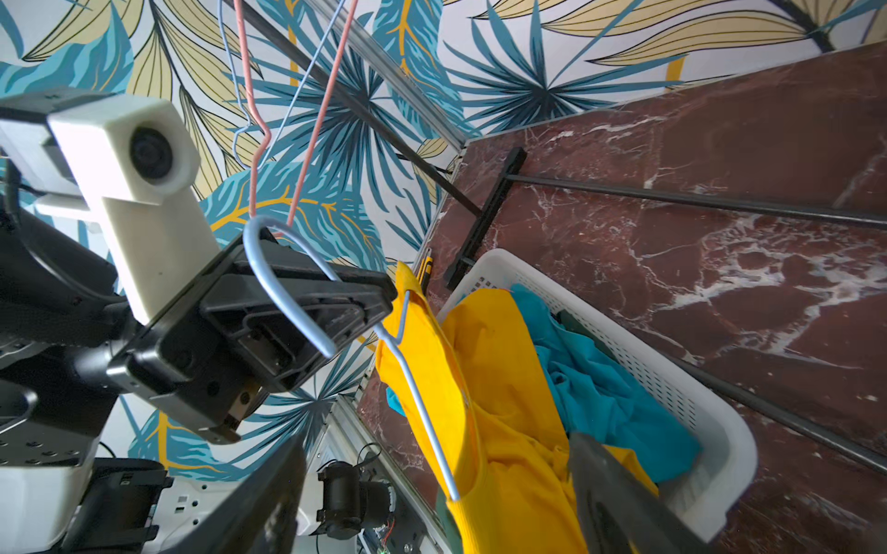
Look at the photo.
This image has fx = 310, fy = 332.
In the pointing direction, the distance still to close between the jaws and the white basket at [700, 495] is 0.08 m.
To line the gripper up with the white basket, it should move 0.20 m right and 0.16 m down.
